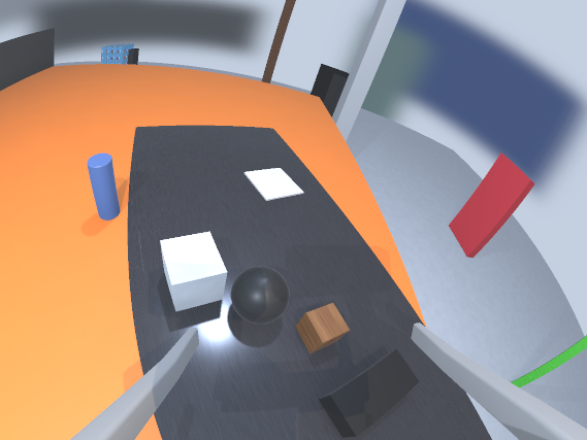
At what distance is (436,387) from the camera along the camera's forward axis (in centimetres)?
17.9

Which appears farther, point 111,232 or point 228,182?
point 228,182

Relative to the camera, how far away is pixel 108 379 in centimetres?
11.6

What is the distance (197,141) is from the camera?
364mm

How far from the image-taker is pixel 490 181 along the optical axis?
157.8 centimetres

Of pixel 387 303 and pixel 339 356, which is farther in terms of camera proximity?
pixel 387 303

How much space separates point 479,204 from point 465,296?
785mm

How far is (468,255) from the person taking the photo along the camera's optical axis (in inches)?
67.08

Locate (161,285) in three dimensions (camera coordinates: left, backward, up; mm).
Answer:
(107, -183, -54)

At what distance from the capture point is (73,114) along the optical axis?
1.103ft

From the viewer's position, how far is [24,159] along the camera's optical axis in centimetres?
21.8

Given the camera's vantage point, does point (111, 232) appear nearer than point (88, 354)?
No

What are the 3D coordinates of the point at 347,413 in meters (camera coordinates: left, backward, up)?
(-0.037, -0.133, -0.129)

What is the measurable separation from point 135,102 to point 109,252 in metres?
0.408

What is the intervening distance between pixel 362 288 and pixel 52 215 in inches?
13.53

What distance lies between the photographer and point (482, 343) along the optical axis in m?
1.100

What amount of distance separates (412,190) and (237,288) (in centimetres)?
241.8
